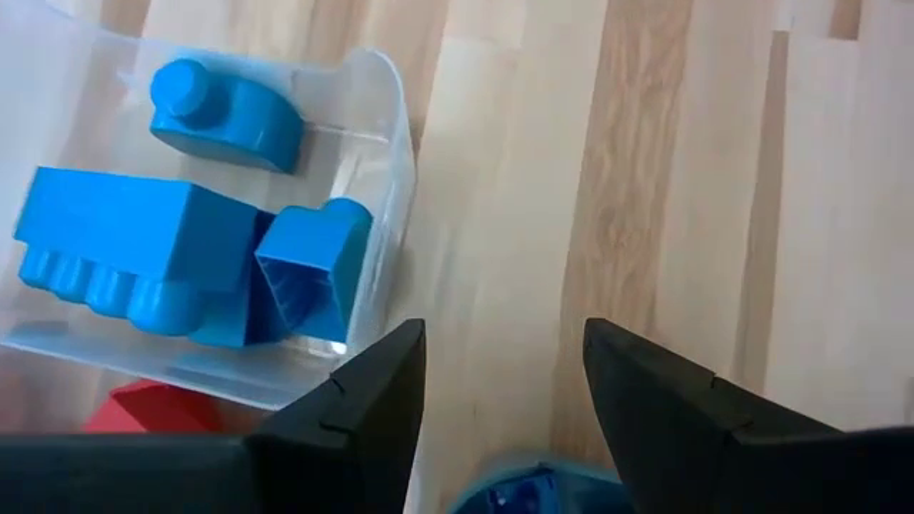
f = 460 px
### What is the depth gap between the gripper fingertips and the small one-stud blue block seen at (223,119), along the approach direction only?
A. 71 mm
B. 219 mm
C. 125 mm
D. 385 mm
C. 125 mm

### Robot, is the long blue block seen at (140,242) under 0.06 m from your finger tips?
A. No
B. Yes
A. No

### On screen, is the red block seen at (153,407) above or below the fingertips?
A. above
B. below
B. below

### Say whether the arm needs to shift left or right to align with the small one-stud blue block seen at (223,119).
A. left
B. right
A. left

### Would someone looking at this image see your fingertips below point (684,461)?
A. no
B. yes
A. no

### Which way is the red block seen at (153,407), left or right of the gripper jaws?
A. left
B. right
A. left

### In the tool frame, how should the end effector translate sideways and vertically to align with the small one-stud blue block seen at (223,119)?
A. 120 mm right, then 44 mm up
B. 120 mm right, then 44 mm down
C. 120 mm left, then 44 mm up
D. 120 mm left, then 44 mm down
C. 120 mm left, then 44 mm up

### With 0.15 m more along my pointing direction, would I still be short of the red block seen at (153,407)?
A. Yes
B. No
B. No

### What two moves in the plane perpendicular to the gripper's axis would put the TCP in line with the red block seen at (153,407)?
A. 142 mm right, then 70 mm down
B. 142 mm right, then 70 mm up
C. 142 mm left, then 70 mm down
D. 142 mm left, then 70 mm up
C. 142 mm left, then 70 mm down

